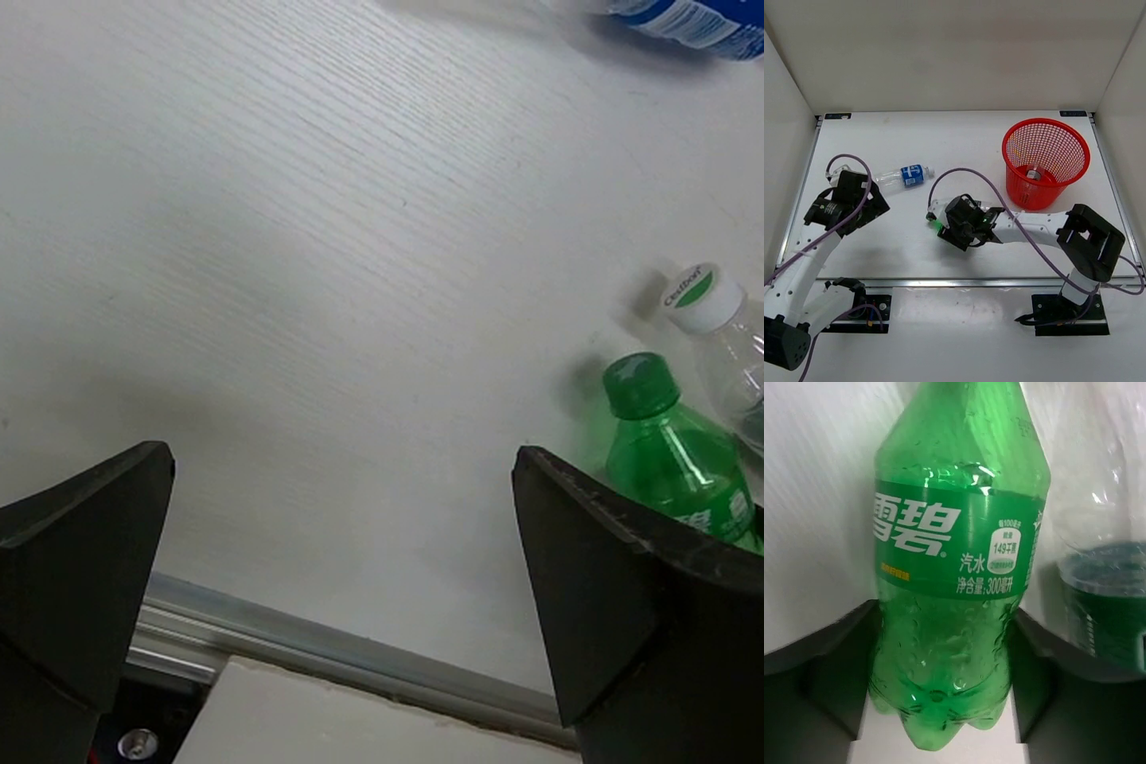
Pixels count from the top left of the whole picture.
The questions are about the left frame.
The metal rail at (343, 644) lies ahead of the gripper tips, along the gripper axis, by 26 millimetres.
